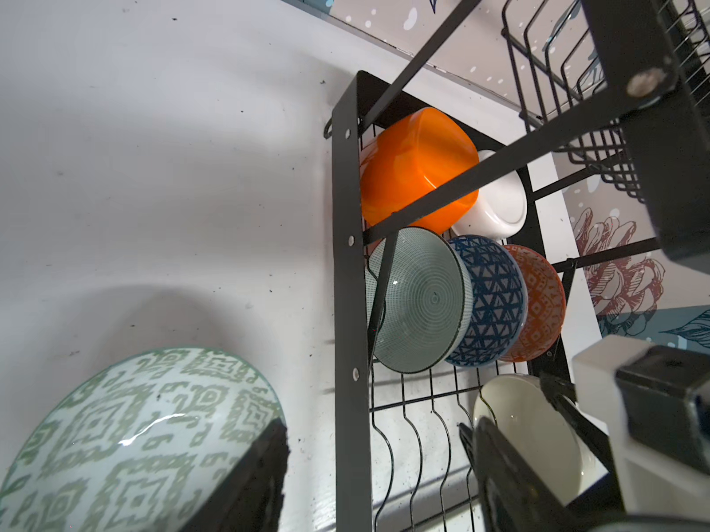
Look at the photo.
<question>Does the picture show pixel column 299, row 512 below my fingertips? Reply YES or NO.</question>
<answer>YES.</answer>
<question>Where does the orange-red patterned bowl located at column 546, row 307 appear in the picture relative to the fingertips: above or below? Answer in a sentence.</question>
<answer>In the picture, the orange-red patterned bowl located at column 546, row 307 is above the fingertips.</answer>
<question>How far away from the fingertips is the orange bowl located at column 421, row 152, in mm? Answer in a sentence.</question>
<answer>The orange bowl located at column 421, row 152 is located 205 millimeters from the end effector's fingertips.</answer>
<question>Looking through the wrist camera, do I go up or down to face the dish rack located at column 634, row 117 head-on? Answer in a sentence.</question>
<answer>In image space, the end effector points at the dish rack after moving up.</answer>
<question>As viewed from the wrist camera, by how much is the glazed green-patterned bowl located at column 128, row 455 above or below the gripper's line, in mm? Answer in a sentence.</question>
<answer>From the hand camera's perspective, the glazed green-patterned bowl located at column 128, row 455 is offset from the gripper centerline by 88 millimeters down.</answer>
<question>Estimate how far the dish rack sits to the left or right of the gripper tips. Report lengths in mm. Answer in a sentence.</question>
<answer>Seen from the wrist camera, the dish rack is offset from the fingertips by 87 millimeters to the right.</answer>
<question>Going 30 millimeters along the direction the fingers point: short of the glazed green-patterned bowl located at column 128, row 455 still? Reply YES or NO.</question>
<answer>YES</answer>
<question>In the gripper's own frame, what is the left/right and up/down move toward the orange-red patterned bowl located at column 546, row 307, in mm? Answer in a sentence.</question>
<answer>The sideways and vertical offset from the gripper's axis to the orange-red patterned bowl located at column 546, row 307 is 167 millimeters to the right and 82 millimeters down.</answer>
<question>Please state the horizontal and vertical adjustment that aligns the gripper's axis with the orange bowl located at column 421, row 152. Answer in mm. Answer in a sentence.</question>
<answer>To center the orange bowl located at column 421, row 152 on the tool axis, the gripper moves 40 millimeters to the right and 51 millimeters up.</answer>
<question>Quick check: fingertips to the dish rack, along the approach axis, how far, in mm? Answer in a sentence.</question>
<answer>The forward offset of the dish rack from the gripper's fingertips along the approach axis is 46 millimeters.</answer>
